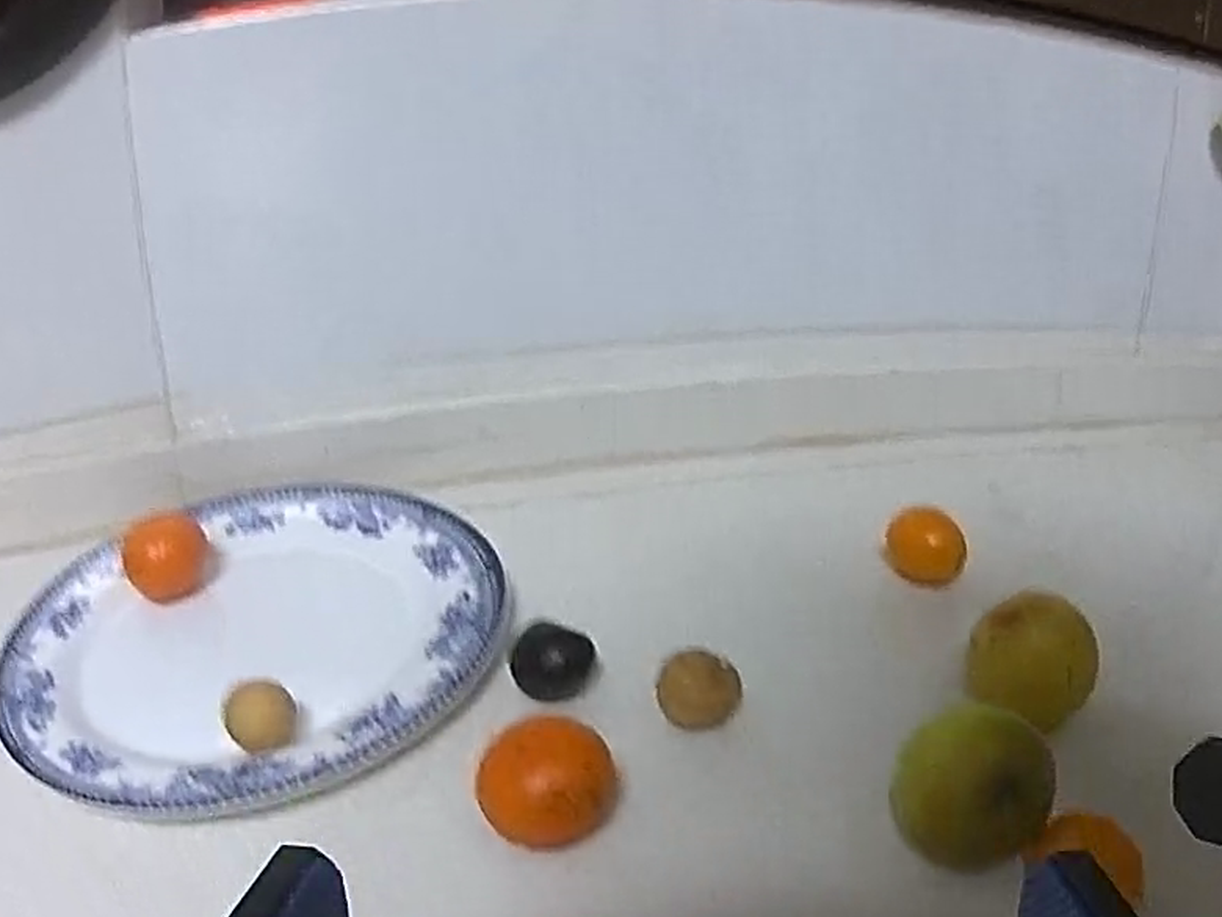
For it to be horizontally centred in the picture, the blue-rimmed plate seen at [367, 599] would have to travel to the right.
For the blue-rimmed plate seen at [367, 599] versus the small orange seen at [550, 768] in the camera frame, the vertical direction is up.
